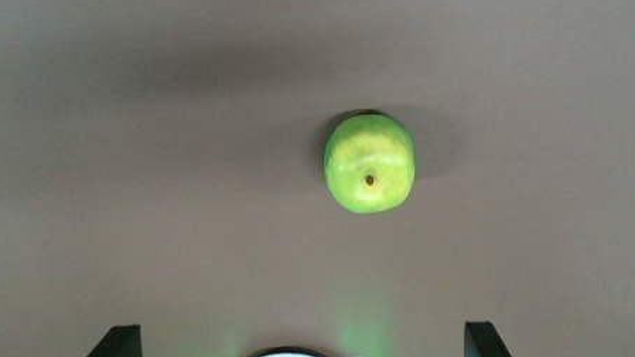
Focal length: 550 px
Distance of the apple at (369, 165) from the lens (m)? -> 0.438
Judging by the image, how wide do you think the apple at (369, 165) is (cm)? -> 7.4
